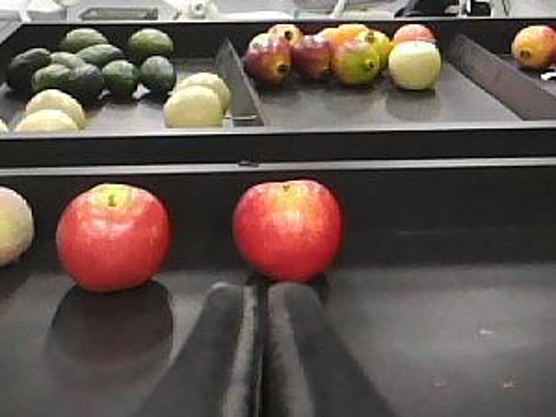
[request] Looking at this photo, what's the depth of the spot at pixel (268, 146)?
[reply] ~101 centimeters
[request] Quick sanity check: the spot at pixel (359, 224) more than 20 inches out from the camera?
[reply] yes
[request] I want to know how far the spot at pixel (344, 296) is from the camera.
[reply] ~81 centimeters
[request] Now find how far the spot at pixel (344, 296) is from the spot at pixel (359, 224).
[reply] ~15 centimeters
